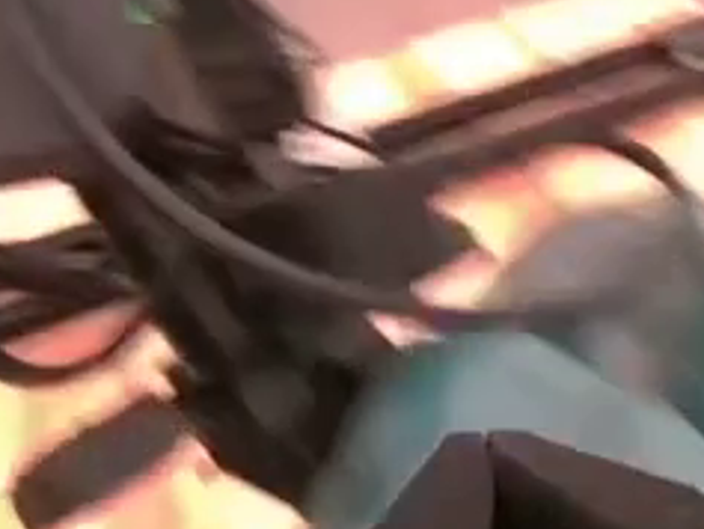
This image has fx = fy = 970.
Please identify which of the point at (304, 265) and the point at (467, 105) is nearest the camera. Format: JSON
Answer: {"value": "point at (304, 265)"}
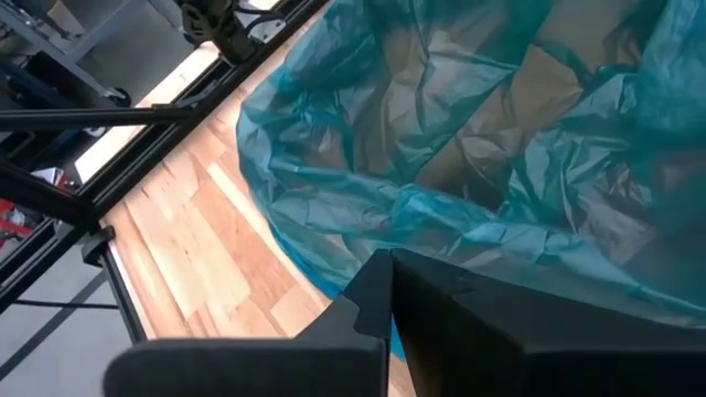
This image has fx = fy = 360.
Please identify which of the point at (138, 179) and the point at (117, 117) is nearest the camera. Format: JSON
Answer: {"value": "point at (117, 117)"}
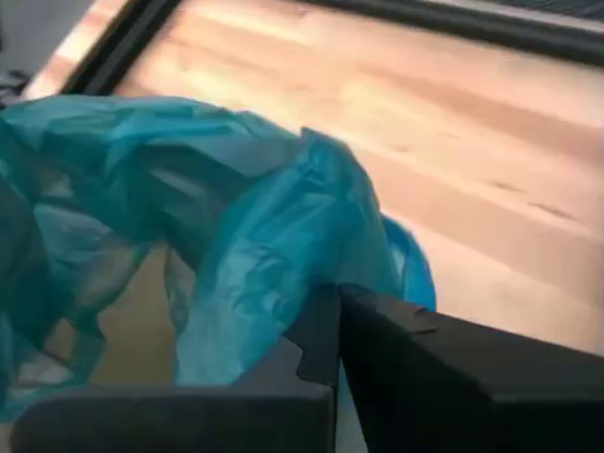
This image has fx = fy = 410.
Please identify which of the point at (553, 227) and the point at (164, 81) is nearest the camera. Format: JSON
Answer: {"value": "point at (553, 227)"}
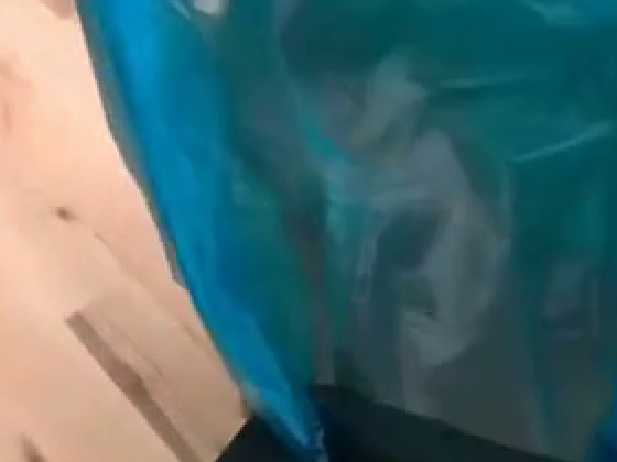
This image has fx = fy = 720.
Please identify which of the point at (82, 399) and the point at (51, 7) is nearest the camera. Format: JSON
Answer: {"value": "point at (82, 399)"}
